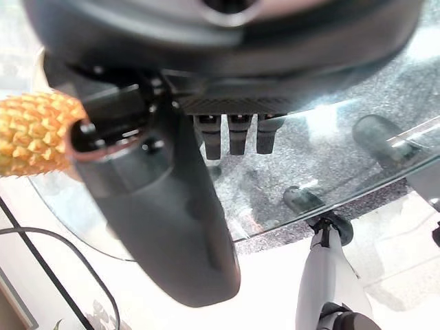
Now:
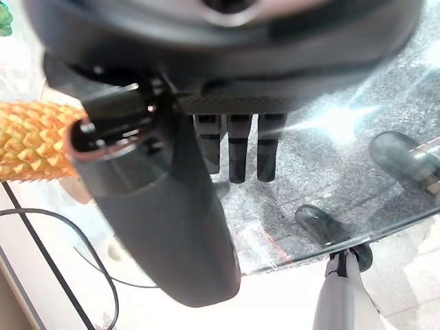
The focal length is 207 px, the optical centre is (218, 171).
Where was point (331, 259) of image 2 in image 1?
[316, 234]
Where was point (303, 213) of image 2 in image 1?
[290, 194]
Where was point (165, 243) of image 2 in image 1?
on the gripper
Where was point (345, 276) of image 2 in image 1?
[328, 246]
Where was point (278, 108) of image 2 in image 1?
on the gripper
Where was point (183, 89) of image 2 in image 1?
on the gripper
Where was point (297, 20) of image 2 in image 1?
on the gripper
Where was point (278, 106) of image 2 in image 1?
on the gripper
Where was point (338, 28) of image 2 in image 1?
on the gripper
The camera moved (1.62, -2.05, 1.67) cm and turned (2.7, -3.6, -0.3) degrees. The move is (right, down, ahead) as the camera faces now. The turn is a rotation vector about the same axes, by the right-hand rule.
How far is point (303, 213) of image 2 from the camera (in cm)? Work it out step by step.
Same point in image 1: (290, 194)
Lens distortion: small
Without the rotation = (290, 194) rotated by (-2.7, 3.6, 0.3) degrees = (305, 205)
Shift in y = 205 - 213 = -8 px, too small to triangulate
Estimated depth ≈ 58.3 cm
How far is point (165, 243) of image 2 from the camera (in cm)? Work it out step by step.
Same point in image 1: it moves with the camera, so can't triangulate
Estimated depth ≈ 7.3 cm
